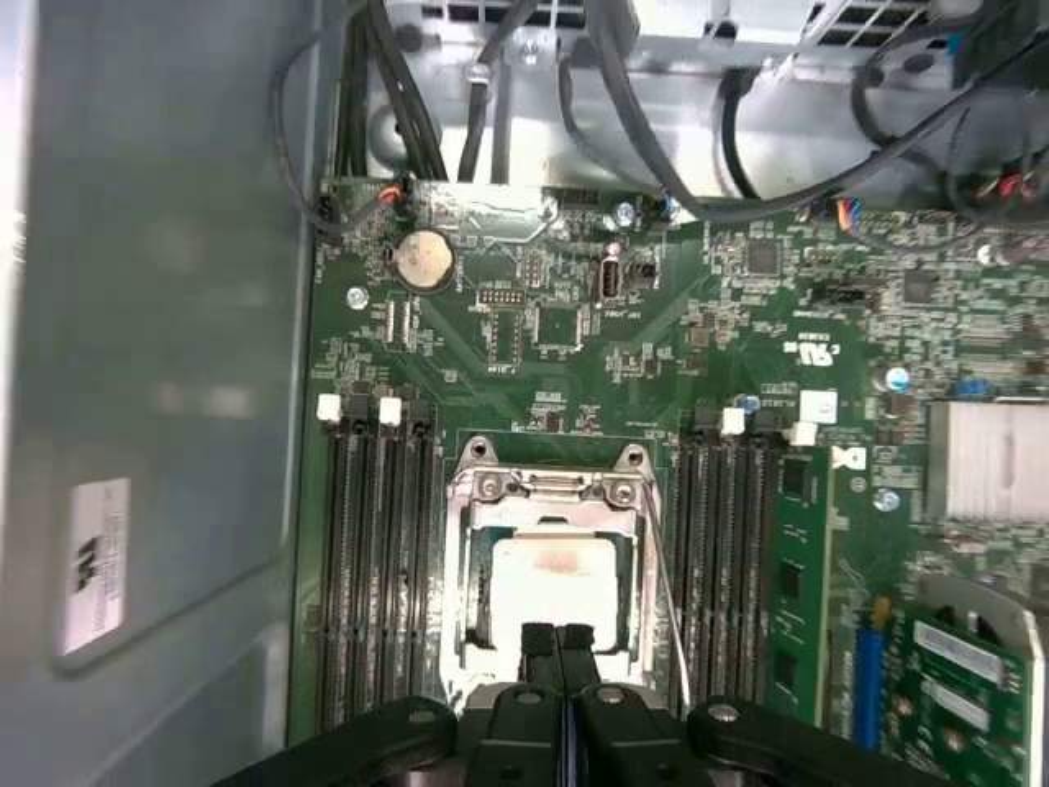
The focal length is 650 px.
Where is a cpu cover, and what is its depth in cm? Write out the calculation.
Pixel: (551, 487)
Edges: (443, 568), (669, 577)
Size in the image = √((669 - 443)² + (577 - 568)²) = 226 px
Physical size ≈ 8.0 cm
Depth = focal length × physical size / size in the image = 650 × 8.0 / 226 = 23.0 cm
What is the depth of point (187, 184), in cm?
14.3
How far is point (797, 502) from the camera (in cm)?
21.6
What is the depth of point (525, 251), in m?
0.235
